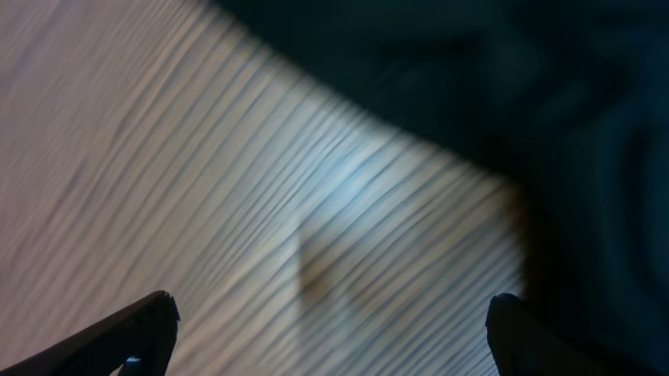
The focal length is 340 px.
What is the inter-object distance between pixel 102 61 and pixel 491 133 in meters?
0.229

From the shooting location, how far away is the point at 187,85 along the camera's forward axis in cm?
19.5

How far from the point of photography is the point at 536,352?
7.3 centimetres

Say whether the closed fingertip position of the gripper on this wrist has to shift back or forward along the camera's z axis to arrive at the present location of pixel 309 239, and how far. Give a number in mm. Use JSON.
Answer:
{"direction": "forward", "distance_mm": 83}

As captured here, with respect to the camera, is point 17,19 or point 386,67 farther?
point 17,19

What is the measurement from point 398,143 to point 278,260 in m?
0.088

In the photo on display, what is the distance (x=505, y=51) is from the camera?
16.0cm

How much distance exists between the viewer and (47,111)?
8.49 inches

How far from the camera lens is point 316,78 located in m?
0.179

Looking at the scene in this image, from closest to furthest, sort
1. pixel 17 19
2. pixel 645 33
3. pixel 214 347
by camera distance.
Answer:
pixel 645 33, pixel 214 347, pixel 17 19

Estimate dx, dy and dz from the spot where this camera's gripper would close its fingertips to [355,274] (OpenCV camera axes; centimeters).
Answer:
(1.3, 1.0, 7.8)

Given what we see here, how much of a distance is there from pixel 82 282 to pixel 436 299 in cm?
20.9

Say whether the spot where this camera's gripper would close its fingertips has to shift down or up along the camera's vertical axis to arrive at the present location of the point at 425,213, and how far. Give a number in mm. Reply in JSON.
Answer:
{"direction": "up", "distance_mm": 21}

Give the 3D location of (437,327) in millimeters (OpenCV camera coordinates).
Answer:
(52, 69, 164)

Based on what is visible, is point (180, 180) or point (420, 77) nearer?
point (420, 77)

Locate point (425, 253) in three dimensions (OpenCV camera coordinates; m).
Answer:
(0.046, 0.033, 0.166)

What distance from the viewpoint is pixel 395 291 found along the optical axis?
169 millimetres

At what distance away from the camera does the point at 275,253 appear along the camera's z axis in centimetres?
18.2

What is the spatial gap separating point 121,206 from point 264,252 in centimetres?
9.5

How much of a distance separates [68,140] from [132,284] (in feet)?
0.329

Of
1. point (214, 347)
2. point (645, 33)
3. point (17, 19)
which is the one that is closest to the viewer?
point (645, 33)

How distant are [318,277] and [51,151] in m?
0.189

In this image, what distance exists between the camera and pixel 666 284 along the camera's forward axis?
145mm

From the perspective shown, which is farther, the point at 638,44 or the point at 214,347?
the point at 214,347

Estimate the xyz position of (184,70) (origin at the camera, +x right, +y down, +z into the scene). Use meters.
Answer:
(-0.085, -0.067, 0.196)

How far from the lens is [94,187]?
0.207 metres

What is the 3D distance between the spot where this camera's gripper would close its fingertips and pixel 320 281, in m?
0.083
